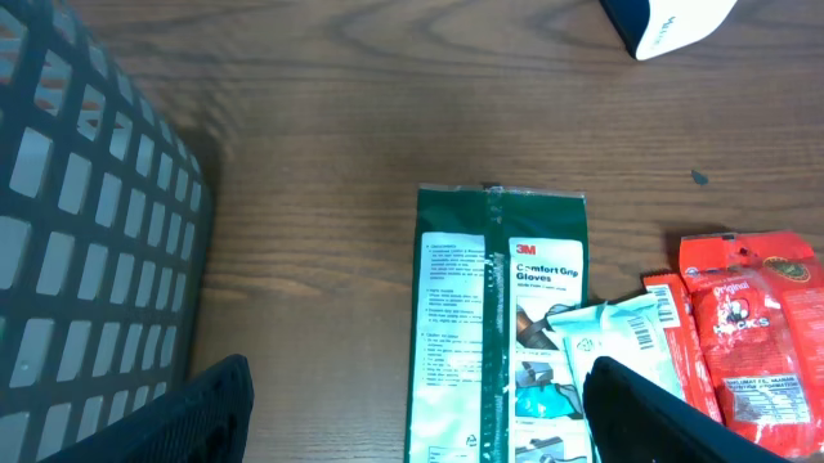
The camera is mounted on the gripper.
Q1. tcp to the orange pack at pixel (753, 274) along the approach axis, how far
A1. 0.190 m more.

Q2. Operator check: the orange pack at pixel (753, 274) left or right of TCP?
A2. For the orange pack at pixel (753, 274), it's right.

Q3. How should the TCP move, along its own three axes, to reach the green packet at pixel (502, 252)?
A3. Move 0.070 m right, 0.089 m down and 0.221 m forward.

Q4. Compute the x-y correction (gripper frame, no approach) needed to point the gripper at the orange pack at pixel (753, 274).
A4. In the gripper frame, pointing the fingers straight at the orange pack at pixel (753, 274) calls for a shift of 0.250 m right and 0.090 m down.

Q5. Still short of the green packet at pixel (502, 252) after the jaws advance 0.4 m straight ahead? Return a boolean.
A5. False

